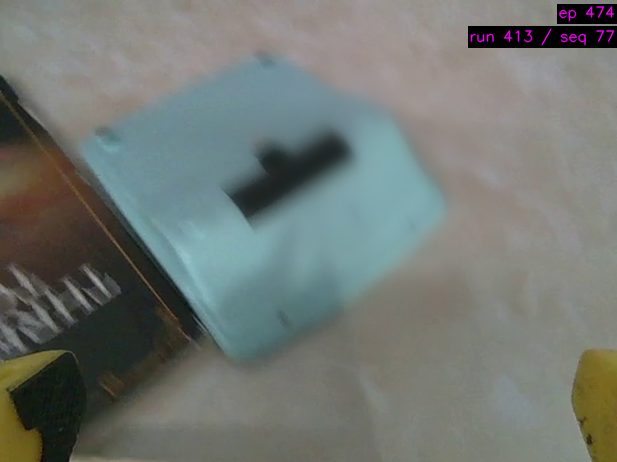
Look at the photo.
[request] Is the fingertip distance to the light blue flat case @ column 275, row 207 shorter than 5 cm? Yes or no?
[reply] No
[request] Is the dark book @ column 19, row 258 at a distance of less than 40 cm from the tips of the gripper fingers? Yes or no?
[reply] Yes
